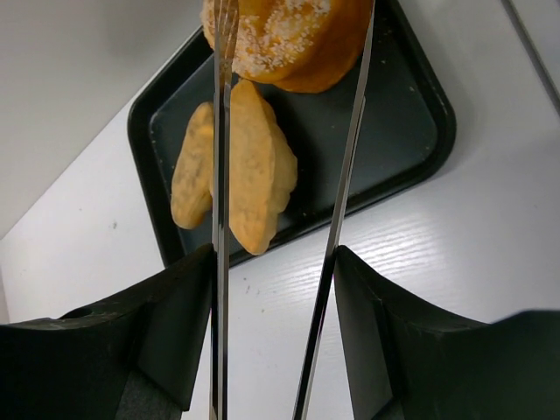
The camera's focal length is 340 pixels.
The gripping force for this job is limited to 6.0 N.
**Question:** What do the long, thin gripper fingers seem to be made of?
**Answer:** They seem to be made of shiny metal.

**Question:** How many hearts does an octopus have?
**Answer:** Three hearts

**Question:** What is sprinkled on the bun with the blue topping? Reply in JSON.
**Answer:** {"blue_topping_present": false, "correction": "The topping on the bun is white, not blue."}

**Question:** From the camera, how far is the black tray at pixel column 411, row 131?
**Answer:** About 259 millimetres

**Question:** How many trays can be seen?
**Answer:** There is one tray in view.

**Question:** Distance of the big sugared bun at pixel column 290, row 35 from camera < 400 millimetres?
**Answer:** Yes

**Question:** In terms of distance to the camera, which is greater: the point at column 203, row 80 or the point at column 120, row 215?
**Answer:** The point at column 120, row 215

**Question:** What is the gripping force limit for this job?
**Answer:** The gripping force limit is 6.0 N.

